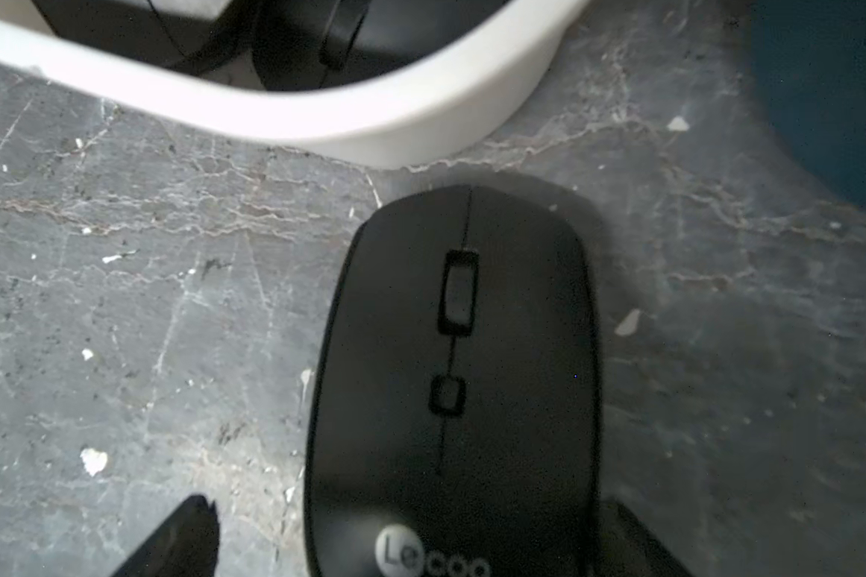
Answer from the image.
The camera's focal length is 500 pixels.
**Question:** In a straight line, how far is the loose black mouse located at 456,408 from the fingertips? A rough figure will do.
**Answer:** 22 mm

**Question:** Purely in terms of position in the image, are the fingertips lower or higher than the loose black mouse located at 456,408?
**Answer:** Lower

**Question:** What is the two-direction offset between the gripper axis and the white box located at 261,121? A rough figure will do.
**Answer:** Left by 20 mm; up by 71 mm

